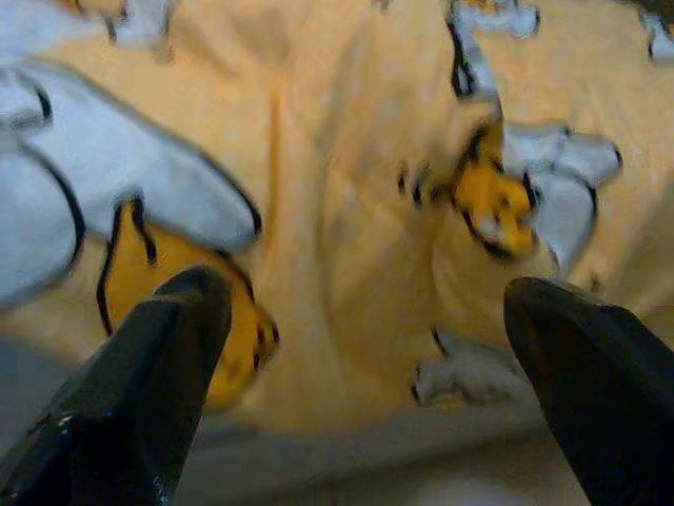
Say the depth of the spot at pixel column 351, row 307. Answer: Looks like 31.7 cm.
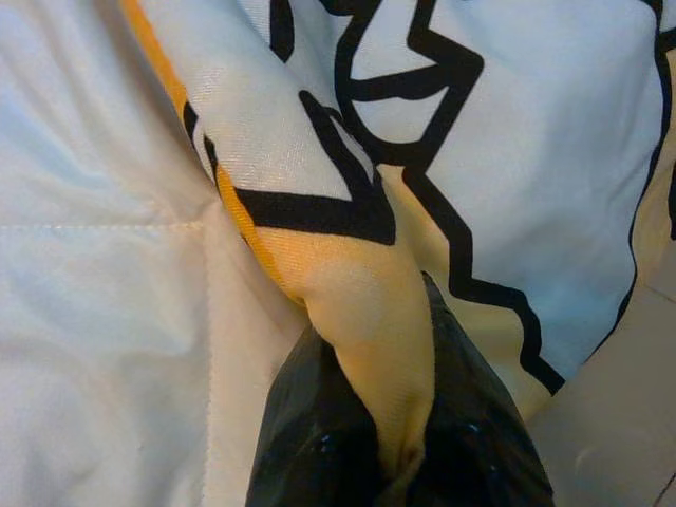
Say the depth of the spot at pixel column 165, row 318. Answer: Looks like 9.2 cm.
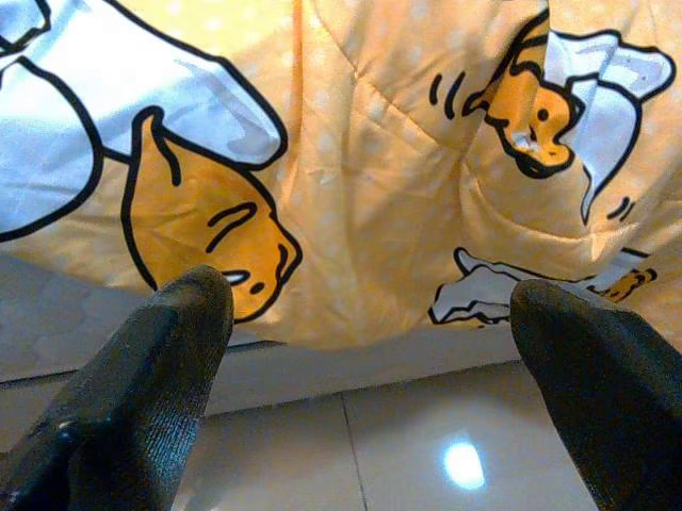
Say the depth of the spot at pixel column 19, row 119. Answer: Looks like 25.4 cm.
